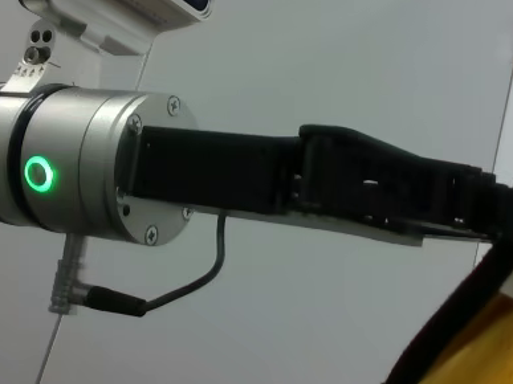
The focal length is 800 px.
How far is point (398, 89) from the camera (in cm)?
85.4
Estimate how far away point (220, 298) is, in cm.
70.8
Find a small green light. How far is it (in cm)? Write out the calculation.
Pixel: (39, 174)
Endpoints: (27, 162), (51, 186)
Size in pixels = sqrt((51 - 27)**2 + (186 - 162)**2) = 34 px
Physical size ~ 1.4 cm
Depth = focal length * physical size / size in pixels = 800 * 1.4 / 34 = 32.9 cm
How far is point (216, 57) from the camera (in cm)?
74.8
